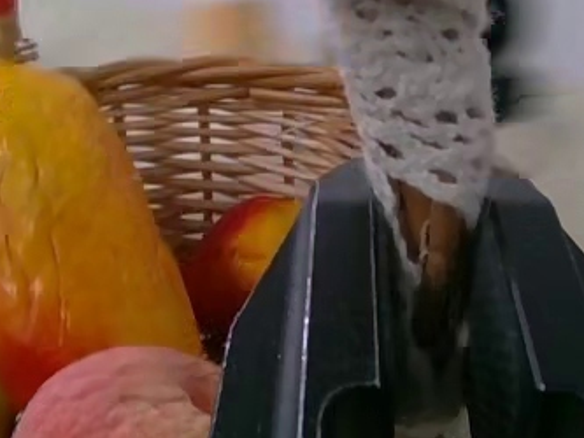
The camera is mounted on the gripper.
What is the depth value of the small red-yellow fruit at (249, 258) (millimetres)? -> It's 243 mm away.
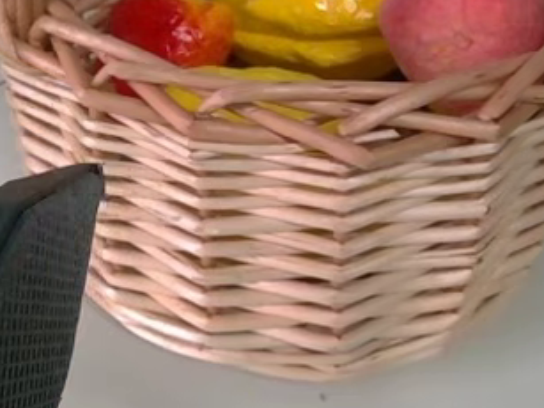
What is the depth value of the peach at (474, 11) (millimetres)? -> It's 223 mm away.
